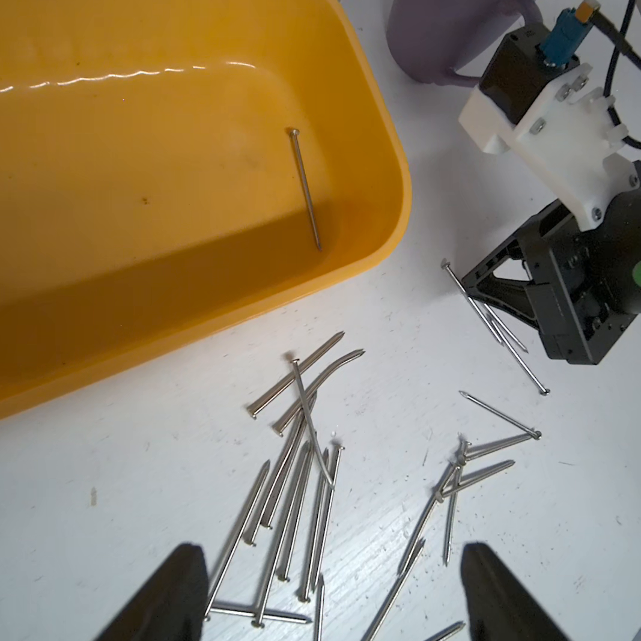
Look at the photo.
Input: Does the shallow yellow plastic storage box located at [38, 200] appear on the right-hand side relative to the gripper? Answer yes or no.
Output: No.
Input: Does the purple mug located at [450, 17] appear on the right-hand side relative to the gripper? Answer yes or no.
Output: Yes.
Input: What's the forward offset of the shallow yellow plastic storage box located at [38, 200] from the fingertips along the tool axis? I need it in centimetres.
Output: ~14.3 centimetres.
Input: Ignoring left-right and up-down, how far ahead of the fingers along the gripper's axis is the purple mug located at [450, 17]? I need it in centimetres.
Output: ~25.5 centimetres.
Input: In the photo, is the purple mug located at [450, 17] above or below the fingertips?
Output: Above.
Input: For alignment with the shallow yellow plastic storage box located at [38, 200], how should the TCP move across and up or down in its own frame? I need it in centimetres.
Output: Left 14.7 centimetres, up 5.2 centimetres.
